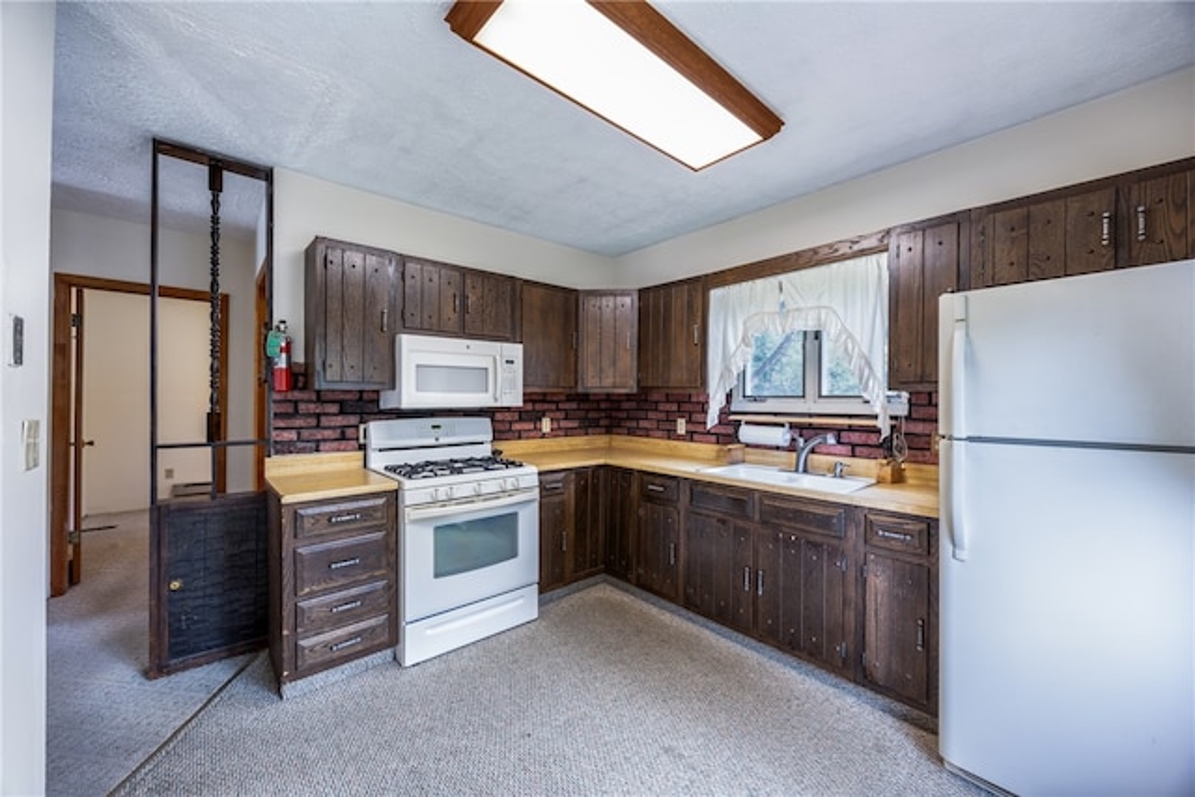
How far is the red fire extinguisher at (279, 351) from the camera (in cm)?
255.5
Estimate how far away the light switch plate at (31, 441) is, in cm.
124.8
